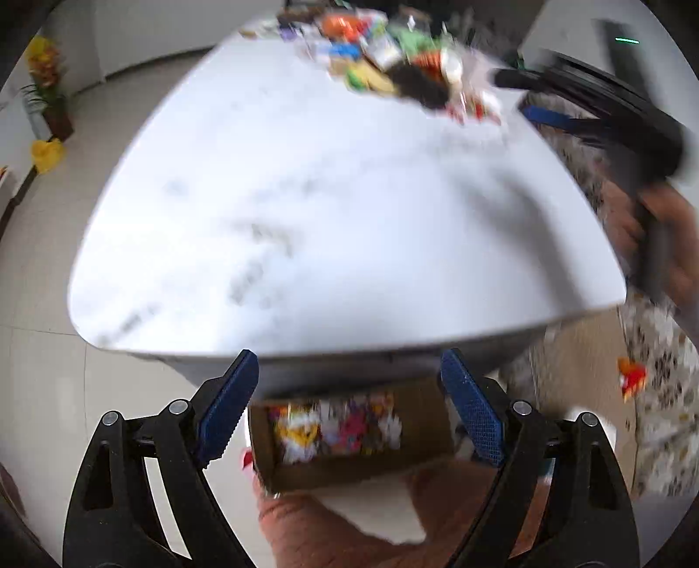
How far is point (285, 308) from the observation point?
0.17 metres

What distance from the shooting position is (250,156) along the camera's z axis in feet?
0.73

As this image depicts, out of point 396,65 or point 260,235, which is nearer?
point 260,235

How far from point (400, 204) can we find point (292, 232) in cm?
10.2

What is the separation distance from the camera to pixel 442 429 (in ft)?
1.71

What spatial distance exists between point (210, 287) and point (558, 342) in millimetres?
1012

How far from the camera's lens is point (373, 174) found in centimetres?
24.4

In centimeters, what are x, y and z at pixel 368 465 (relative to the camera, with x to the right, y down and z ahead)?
(4.3, 46.7, 57.4)

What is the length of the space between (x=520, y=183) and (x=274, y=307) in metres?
0.37

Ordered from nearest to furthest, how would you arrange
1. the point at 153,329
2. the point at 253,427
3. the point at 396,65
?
the point at 153,329 → the point at 396,65 → the point at 253,427

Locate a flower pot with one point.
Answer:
(48, 88)

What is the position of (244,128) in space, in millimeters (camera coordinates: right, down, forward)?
(-116, -169, 241)

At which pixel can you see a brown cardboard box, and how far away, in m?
(354, 433), 0.677 m

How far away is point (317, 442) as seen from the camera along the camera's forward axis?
25.47 inches

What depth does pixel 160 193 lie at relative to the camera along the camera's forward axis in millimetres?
186

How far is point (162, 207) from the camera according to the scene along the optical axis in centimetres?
18.1

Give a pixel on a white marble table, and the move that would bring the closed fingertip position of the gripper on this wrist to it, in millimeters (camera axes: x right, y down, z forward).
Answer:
(332, 210), offset (-15, -94, 83)

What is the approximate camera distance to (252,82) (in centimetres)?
29.7

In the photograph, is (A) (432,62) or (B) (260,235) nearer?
(B) (260,235)

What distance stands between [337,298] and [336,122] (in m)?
0.22
